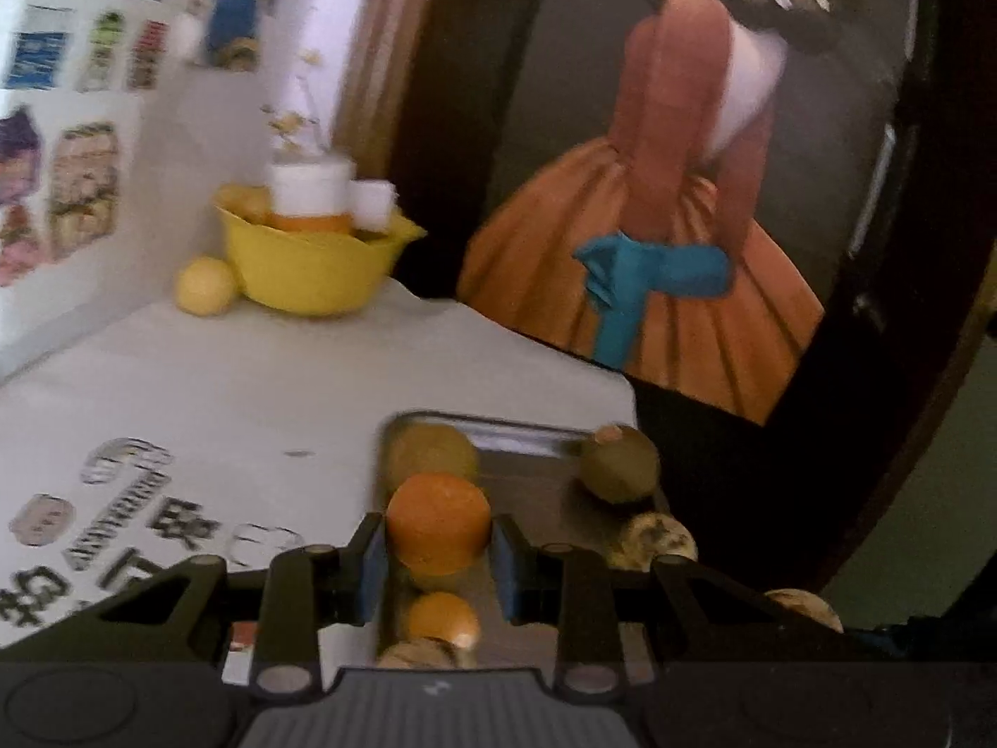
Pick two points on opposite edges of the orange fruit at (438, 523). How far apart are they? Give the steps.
Physical size ≈ 3.1 cm
Edge pixels: (438, 473), (438, 574)
Size in the image = 574 - 473 = 101 px
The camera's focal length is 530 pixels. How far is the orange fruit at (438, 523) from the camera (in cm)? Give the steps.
Depth = focal length × physical size / size in the image = 530 × 3.1 / 101 = 16.3 cm
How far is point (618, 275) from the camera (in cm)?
76.5
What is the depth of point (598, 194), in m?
0.718
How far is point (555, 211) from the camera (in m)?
0.748
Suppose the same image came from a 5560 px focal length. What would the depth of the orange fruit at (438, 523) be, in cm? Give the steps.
Depth = focal length × physical size / size in the image = 5560 × 3.1 / 101 = 170.7 cm
